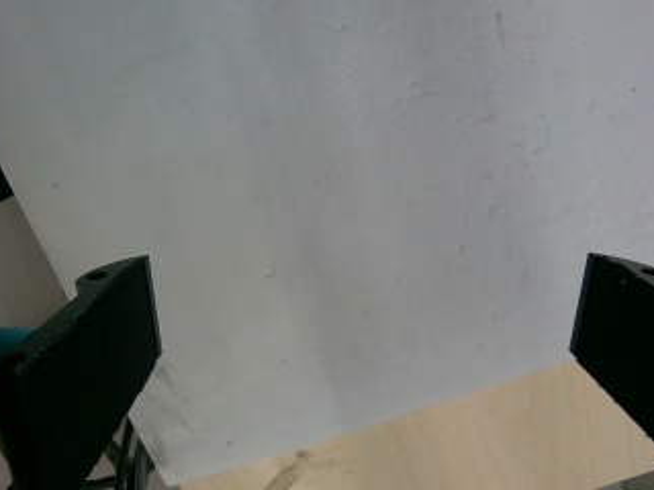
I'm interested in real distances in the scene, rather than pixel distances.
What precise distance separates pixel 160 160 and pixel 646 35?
0.235 meters

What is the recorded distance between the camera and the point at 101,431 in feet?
0.244

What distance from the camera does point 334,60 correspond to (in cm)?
20.0

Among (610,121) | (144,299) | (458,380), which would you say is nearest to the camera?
(144,299)

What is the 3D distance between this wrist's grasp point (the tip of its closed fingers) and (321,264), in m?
0.111

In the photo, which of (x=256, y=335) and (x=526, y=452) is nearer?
(x=256, y=335)

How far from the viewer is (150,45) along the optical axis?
7.53 inches

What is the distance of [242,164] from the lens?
0.680 ft

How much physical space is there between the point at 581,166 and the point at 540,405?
0.488 feet

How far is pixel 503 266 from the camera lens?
0.764 ft

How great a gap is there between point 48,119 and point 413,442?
265mm

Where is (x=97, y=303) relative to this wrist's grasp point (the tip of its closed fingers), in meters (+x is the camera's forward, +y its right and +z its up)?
(-0.039, -0.045, -0.004)

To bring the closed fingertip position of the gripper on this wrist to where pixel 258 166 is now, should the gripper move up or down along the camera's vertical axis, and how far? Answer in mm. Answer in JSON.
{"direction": "up", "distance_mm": 43}

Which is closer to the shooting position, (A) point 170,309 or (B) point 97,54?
(B) point 97,54

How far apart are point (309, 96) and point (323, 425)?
174 mm

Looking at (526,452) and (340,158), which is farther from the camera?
(526,452)

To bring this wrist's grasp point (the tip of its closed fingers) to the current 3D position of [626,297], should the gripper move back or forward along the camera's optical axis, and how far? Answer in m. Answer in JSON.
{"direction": "back", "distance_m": 0.028}

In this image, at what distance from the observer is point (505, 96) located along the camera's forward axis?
21.2cm

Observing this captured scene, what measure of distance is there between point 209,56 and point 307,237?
0.308ft

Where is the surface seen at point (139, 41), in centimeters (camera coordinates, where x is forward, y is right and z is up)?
(19.1, -8.2, 8.9)

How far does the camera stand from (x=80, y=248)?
0.209m

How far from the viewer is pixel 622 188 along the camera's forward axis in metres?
0.229

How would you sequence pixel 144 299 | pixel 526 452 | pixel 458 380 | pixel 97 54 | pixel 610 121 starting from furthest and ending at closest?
pixel 526 452 > pixel 458 380 > pixel 610 121 > pixel 97 54 > pixel 144 299

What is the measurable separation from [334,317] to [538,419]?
155mm

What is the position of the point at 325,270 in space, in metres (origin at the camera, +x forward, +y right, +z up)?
(0.224, -0.001, -0.013)

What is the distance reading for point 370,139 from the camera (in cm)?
21.0

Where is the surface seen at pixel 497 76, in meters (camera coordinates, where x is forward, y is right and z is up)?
(0.209, 0.080, 0.079)
